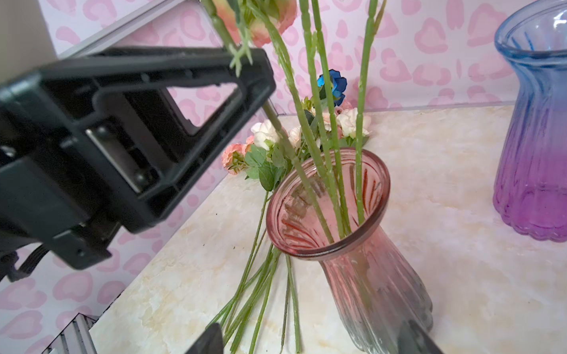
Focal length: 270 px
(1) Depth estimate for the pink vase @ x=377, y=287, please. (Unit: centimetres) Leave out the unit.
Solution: 22
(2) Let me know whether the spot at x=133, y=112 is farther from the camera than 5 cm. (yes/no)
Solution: Yes.
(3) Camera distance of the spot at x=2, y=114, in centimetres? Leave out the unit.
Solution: 10
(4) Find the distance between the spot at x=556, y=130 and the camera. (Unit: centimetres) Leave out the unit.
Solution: 21
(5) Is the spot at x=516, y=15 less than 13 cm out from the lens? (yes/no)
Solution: No.
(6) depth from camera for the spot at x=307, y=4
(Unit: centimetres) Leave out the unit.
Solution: 17
